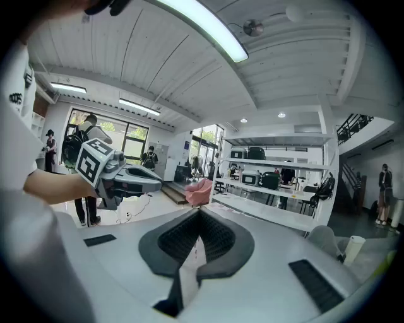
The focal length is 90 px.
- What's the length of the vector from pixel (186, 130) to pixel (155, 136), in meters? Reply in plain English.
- 1.46 meters
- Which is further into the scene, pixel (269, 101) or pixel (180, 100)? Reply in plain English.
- Pixel (180, 100) is deeper.
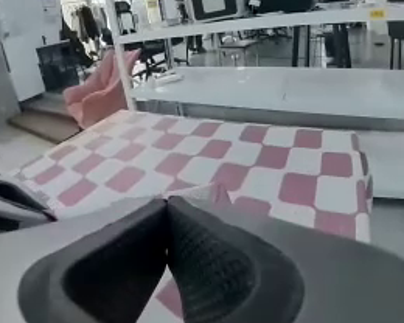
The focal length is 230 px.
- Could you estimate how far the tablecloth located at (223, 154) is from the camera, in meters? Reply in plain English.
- About 0.57 meters from the camera.
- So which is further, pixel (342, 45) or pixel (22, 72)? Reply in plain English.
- It would be pixel (22, 72).
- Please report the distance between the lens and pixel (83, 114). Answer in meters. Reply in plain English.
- That's 1.77 meters.
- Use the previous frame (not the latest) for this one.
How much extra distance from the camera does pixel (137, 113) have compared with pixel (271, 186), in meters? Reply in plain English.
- Pixel (137, 113) is farther by 2.06 meters.
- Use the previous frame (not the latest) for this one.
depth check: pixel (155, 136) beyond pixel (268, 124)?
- No
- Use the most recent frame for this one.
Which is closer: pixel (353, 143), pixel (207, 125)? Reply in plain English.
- It's pixel (353, 143).
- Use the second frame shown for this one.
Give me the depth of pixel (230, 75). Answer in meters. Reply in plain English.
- I'd say 1.53 meters.
